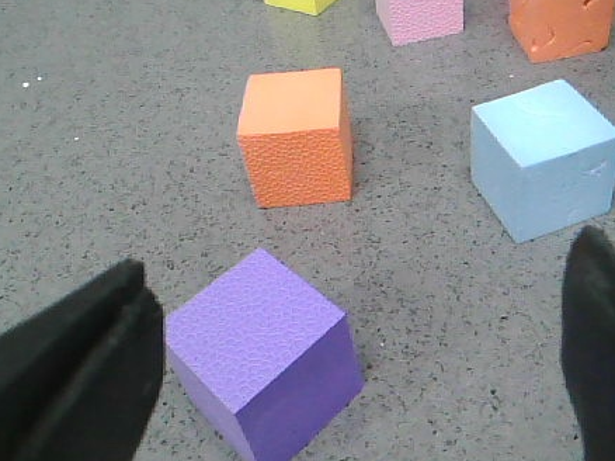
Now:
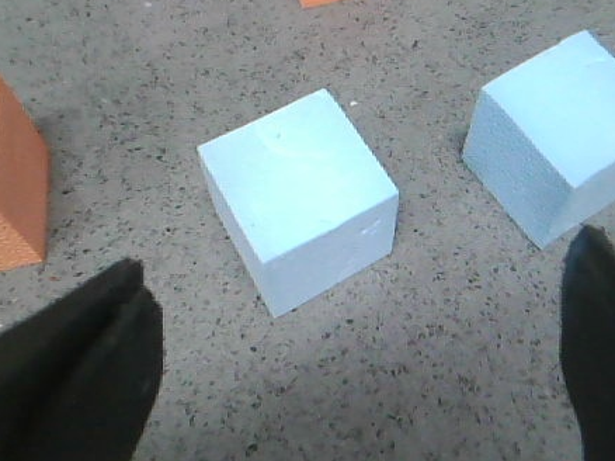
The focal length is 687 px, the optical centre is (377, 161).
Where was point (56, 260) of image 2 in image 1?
[359, 200]
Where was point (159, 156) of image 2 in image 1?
[427, 146]
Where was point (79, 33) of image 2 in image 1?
[371, 75]
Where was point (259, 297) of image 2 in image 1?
[504, 230]
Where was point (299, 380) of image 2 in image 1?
[538, 282]
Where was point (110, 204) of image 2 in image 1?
[394, 171]
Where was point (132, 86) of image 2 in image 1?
[407, 106]
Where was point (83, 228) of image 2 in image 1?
[376, 183]
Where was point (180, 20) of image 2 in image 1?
[440, 69]
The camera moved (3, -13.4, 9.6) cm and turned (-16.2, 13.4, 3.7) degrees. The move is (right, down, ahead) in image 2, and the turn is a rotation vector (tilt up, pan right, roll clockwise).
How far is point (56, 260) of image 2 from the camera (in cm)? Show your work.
Match in image 1: (359, 200)
Lens distortion: small
Without the rotation = (359, 200) rotated by (16.2, -13.4, -3.7) degrees = (187, 7)
Disparity in y = 7 - 260 = -253 px
Pixels from centre = 7 - 161 = -154 px
Depth = (focal length · move down - pixels from centre · move ahead) / disparity = (687 · (-13.4) - (-154) · 9.6) / (-253) = (-9205.8 - (-1478.4)) / (-253) = -7727.4 / (-253) = 30.5 cm
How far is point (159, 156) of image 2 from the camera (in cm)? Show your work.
Match in image 1: (427, 146)
Lens distortion: small
Without the rotation = (427, 146) rotated by (16.2, -13.4, -3.7) degrees = (255, -55)
Disparity in y = -55 - 156 = -211 px
Pixels from centre = -55 - 161 = -216 px
Depth = (focal length · move down - pixels from centre · move ahead) / disparity = (687 · (-13.4) - (-216) · 9.6) / (-211) = (-9205.8 - (-2073.6)) / (-211) = -7132.2 / (-211) = 33.8 cm
